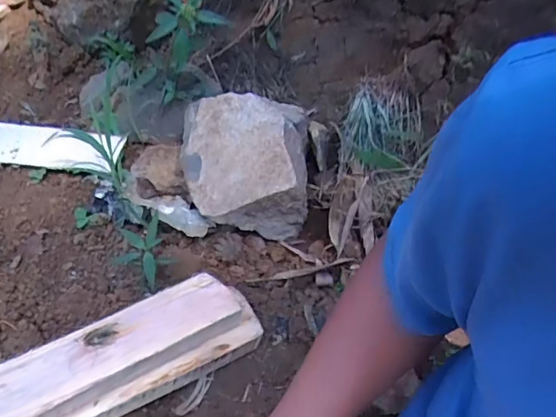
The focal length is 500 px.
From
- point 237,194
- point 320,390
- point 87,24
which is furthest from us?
point 87,24

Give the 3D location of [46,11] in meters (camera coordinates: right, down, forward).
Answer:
(-0.534, -0.453, 1.125)

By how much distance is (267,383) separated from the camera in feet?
2.100

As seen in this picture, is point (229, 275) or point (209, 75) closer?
point (229, 275)

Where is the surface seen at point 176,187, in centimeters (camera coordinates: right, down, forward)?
(-15.7, -3.3, 75.4)

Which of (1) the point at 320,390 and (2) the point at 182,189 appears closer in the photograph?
(1) the point at 320,390

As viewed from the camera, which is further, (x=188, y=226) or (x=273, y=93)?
(x=273, y=93)

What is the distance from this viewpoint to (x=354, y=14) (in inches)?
36.86

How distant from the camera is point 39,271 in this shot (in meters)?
0.654

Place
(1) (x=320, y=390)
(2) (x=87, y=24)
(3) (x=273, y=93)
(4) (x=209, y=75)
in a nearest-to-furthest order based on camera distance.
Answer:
(1) (x=320, y=390) < (3) (x=273, y=93) < (4) (x=209, y=75) < (2) (x=87, y=24)

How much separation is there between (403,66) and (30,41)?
80.9 centimetres

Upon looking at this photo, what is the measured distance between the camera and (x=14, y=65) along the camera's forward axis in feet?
3.492

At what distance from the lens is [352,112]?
0.767 metres

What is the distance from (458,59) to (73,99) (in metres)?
0.726

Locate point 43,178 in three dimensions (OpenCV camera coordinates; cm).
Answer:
(-39.9, -5.1, 81.6)

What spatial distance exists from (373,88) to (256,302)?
0.373 meters

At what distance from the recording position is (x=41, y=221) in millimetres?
726

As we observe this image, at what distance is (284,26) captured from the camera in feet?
3.397

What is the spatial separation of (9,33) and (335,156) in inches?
33.10

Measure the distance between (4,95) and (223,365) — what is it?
2.568 ft

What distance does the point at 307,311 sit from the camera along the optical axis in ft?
2.265

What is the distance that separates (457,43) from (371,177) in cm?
28.3

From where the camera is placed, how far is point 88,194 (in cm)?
78.5
